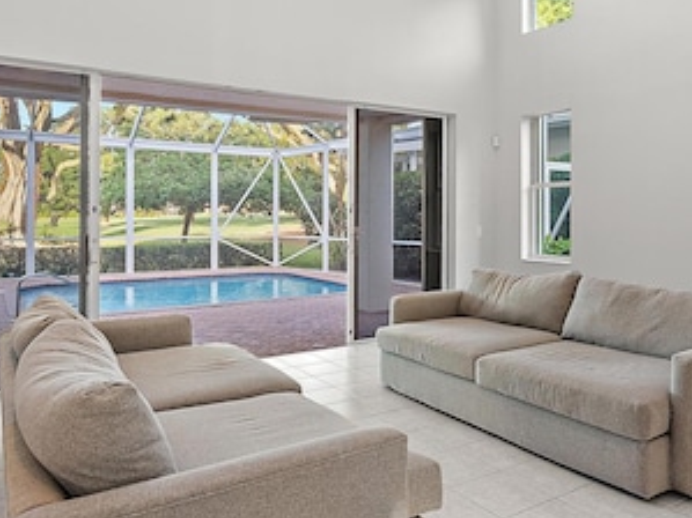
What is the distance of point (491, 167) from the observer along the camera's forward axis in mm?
6512

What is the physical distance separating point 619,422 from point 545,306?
143 cm

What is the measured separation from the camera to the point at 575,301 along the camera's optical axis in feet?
12.4

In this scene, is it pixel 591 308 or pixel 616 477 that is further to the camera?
pixel 591 308

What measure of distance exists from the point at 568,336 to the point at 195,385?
7.39ft

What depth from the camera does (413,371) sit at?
4.05 metres

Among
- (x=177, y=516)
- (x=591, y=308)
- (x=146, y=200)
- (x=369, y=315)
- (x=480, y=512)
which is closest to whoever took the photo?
(x=177, y=516)

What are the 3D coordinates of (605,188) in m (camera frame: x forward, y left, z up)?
(5.39, -2.36, 0.65)

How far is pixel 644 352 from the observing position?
3.28 m

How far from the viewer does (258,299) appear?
31.1ft

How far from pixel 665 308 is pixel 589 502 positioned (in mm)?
1207

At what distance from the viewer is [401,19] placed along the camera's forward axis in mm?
5797

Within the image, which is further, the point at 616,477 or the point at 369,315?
the point at 369,315

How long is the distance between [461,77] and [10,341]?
197 inches

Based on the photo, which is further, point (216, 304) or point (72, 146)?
point (216, 304)

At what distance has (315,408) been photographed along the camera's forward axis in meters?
2.51

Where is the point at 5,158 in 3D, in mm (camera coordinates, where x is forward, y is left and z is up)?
(6188, 3389, 1029)

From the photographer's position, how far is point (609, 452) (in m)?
2.71

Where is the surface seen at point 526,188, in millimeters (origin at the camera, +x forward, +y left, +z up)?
(6290, -1908, 757)

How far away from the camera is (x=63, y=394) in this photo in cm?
147

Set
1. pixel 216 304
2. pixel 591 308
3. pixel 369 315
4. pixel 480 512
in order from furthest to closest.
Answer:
pixel 216 304 → pixel 369 315 → pixel 591 308 → pixel 480 512

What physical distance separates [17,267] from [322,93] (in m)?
4.67

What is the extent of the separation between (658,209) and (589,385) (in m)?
2.81
